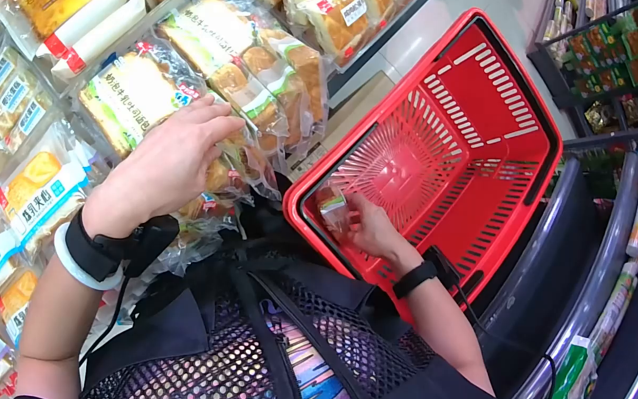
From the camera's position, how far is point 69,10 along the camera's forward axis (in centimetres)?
22.7

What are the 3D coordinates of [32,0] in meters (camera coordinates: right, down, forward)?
(-0.275, -0.192, 0.179)

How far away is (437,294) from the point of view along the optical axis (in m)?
0.40

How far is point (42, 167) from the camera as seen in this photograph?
0.25m

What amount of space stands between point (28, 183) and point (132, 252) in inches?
6.27

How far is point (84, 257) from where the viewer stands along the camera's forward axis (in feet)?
0.62

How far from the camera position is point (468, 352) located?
345 mm

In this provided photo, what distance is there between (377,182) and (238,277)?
1.364 feet

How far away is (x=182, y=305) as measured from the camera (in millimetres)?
224

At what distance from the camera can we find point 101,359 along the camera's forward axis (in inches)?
8.53

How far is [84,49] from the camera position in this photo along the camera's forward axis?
0.811ft

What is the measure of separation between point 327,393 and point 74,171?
31.5 cm

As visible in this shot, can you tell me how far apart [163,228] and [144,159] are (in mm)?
64

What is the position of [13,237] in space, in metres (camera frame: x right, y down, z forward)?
(-0.339, 0.060, 0.248)

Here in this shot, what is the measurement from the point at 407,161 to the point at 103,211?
0.59 m

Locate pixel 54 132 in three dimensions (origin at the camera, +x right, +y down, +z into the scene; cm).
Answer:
(-28.7, -6.7, 26.5)

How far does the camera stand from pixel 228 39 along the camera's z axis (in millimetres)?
352

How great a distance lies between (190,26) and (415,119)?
0.51m
